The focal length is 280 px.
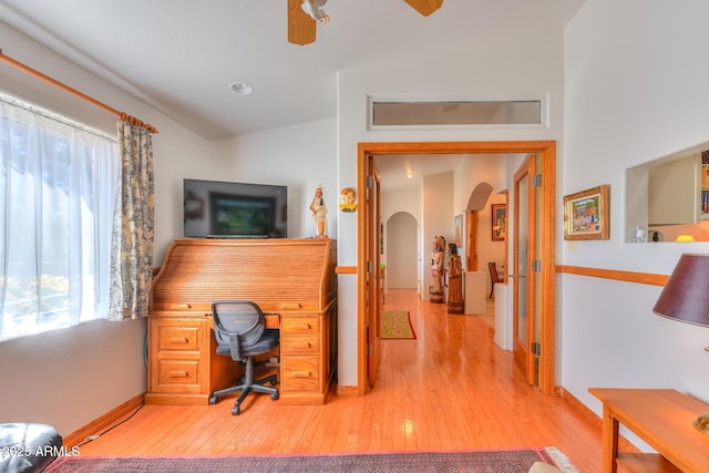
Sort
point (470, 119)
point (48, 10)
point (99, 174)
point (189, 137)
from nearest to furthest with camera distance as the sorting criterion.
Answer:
point (48, 10) < point (99, 174) < point (470, 119) < point (189, 137)

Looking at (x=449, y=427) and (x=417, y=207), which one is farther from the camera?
(x=417, y=207)

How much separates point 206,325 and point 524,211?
10.5 ft

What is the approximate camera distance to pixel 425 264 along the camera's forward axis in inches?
259

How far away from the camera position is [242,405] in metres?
2.26

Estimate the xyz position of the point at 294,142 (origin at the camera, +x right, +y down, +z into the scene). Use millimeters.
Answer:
(-687, -1071, 3219)

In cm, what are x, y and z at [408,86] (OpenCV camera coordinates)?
(45, -126, 239)

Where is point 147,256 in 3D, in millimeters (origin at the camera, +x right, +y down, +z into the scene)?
(-1650, 159, 2260)

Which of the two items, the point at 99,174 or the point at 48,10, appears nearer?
the point at 48,10

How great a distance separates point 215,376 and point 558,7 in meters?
3.94

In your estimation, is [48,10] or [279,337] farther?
[279,337]

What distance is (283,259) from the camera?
2543 millimetres

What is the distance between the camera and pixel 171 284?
7.88 feet

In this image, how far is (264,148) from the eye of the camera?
3246 mm

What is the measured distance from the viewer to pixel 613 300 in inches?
72.8

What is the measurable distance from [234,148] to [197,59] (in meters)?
1.32

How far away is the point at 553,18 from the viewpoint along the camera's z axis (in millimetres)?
2207

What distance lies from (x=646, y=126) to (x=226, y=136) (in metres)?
3.58

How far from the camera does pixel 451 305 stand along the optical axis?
207 inches

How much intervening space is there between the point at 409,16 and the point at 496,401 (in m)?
2.93

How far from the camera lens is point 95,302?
200cm

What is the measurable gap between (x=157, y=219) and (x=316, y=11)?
229 cm

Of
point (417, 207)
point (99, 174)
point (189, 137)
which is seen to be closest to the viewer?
point (99, 174)
